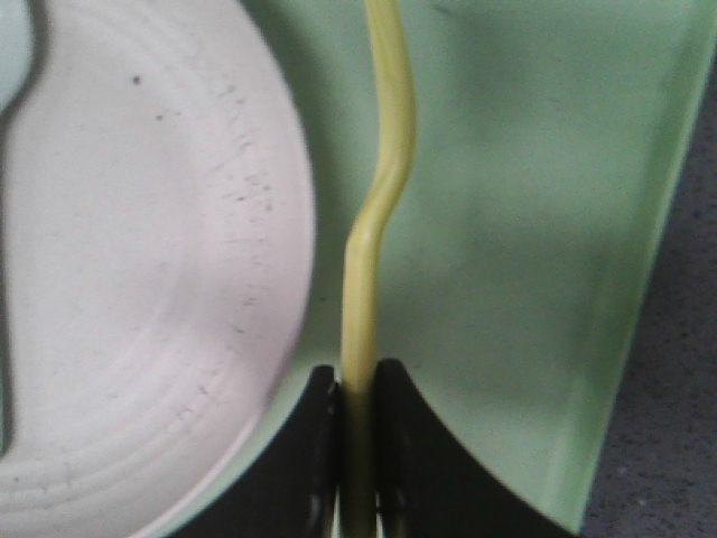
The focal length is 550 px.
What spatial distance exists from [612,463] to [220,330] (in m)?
0.142

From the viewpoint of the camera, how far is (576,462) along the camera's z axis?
182 millimetres

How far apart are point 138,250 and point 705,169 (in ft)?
0.620

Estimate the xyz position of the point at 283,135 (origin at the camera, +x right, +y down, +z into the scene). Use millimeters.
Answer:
(-20, -34, 155)

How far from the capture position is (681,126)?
0.182 metres

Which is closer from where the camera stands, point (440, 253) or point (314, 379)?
point (314, 379)

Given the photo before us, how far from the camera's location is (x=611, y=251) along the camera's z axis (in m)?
0.184

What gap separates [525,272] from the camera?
185mm

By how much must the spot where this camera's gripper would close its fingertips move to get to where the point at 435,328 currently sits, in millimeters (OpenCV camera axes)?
(24, -7, 69)

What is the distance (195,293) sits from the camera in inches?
6.94

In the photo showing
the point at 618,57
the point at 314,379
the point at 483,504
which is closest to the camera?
the point at 483,504

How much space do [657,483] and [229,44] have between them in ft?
0.663

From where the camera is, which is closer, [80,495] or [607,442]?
[80,495]

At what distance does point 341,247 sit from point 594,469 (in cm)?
10.9

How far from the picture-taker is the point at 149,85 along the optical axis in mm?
172

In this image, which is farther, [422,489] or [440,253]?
[440,253]

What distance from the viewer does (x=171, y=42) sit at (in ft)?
0.549

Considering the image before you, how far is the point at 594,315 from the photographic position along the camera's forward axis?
0.186 metres

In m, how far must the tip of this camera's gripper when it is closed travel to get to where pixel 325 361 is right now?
0.069

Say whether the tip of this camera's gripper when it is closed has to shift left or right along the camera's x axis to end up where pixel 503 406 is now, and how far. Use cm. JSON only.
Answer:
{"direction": "right", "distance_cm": 4.7}

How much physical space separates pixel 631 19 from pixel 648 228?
6.8 centimetres

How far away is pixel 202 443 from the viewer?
0.166 meters

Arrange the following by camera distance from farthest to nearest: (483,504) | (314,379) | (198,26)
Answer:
(198,26), (314,379), (483,504)

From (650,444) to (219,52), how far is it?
0.192 m

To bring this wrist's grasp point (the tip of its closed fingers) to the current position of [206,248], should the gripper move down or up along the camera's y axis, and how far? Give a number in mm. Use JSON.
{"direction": "up", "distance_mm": 34}

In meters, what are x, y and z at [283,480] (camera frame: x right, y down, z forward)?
(-0.009, 0.029, 0.073)

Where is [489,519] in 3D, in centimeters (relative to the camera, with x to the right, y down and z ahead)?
(1.5, 3.0, 6.3)
